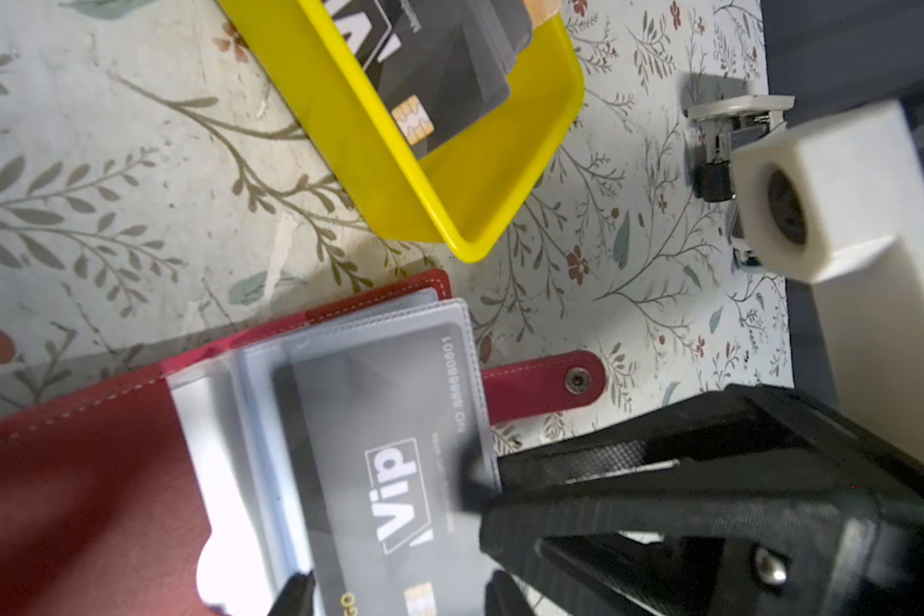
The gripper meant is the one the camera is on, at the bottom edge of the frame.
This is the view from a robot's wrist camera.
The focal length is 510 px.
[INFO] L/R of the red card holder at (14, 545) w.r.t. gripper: left
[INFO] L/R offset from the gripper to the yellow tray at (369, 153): left by 7mm
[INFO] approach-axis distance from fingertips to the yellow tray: 73mm
